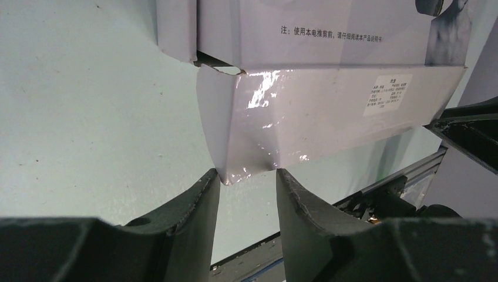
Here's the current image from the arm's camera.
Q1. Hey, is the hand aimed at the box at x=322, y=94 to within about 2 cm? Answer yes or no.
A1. no

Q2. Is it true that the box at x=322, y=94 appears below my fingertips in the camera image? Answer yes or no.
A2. No.

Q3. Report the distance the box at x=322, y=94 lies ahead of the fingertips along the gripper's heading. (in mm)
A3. The gripper's remaining advance to be level with the box at x=322, y=94 is 29 mm.

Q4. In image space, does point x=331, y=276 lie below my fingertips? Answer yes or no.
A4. Yes.

